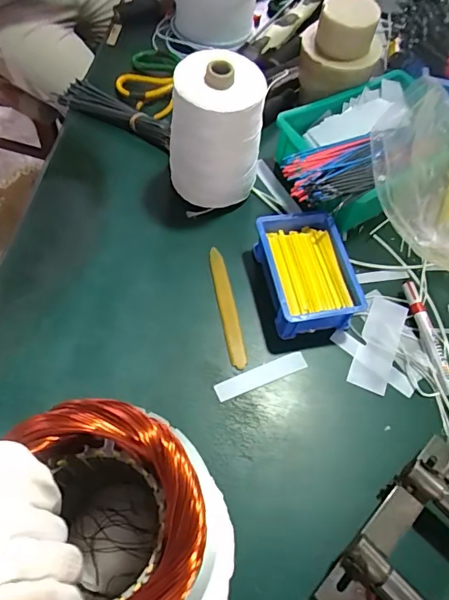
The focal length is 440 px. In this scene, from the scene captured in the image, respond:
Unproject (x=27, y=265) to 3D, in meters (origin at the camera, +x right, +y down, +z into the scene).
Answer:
(-0.246, -0.043, 0.559)

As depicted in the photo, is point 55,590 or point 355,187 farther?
point 355,187

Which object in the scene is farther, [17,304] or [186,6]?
[186,6]

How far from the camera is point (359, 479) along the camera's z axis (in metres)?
0.45

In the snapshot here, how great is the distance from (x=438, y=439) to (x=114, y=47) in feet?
2.52

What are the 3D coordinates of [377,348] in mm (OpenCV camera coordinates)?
(181, 58, 524)

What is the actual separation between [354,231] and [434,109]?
0.19 m

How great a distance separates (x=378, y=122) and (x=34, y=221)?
1.624 ft

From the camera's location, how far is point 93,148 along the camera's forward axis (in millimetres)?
645

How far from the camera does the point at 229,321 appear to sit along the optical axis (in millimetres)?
535

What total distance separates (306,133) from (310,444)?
0.42m

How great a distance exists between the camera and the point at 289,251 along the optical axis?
54.5cm

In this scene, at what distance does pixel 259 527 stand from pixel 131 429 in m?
0.23

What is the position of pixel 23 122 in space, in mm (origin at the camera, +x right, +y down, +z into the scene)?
(-769, -676, 1720)

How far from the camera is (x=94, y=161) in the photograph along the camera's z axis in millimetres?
636

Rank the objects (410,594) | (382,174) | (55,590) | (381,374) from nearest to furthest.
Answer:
(55,590) < (410,594) < (382,174) < (381,374)

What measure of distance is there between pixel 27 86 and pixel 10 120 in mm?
823

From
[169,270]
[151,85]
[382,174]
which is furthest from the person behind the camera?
[151,85]

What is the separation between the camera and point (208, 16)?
0.77 m

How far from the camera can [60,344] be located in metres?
0.50

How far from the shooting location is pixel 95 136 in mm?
661

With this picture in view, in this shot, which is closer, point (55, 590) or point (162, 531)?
point (55, 590)

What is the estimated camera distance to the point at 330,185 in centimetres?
53.0
